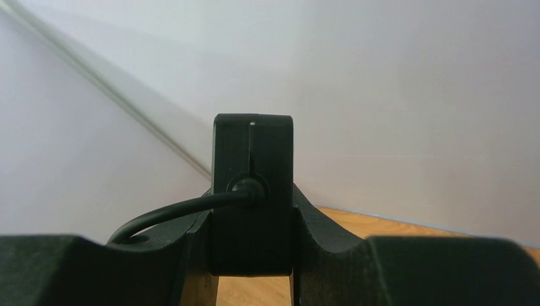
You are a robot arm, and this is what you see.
please estimate depth for the surface at x=100, y=66
Round it.
=> 81 cm
Camera-to-surface at x=364, y=134 range? Round it.
=> 44 cm
I'd like to know the distance between the surface at x=451, y=111 and the surface at x=495, y=166. Round it.
=> 11 cm
Does the surface at x=478, y=65 fall at a range of less than 50 cm from the camera? Reply YES or NO.
=> YES
The surface at x=478, y=65 is how far from the surface at x=235, y=162? Round it.
=> 29 cm
What's the camera depth reading for the surface at x=495, y=166? Round it.
=> 36 cm
Give me the range from the camera to the surface at x=235, y=162. Round it.
=> 10 cm
If you measured straight from the surface at x=100, y=66 to the surface at x=364, y=134 with a ruler, what would you get? Round it.
=> 79 cm
